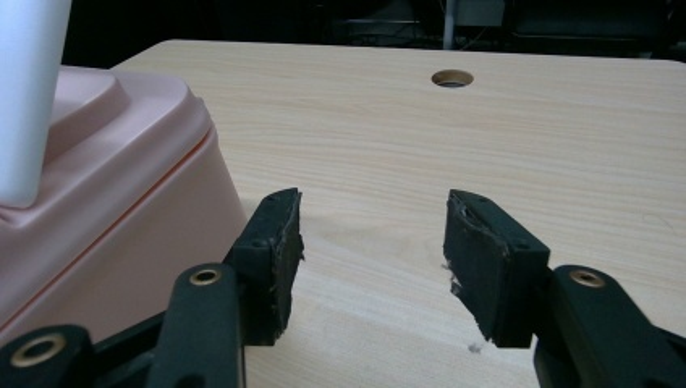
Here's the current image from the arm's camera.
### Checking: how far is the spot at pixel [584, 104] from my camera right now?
Around 35.6 centimetres.

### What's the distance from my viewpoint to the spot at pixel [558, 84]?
Close to 38.7 centimetres.

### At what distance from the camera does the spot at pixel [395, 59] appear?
Maybe 48.3 centimetres.

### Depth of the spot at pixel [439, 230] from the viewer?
Close to 25.8 centimetres.

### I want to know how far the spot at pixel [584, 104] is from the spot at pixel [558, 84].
I'd say 4.4 centimetres.

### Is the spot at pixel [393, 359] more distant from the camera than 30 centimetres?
no

